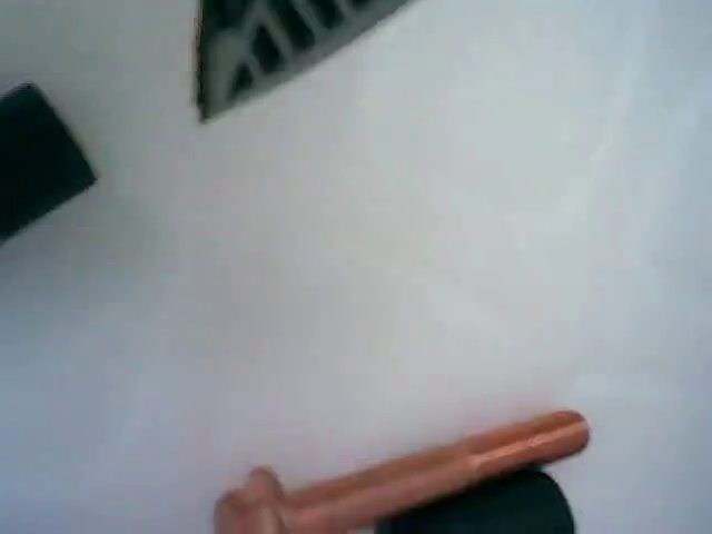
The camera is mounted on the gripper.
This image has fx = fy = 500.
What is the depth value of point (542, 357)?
Roughly 181 millimetres
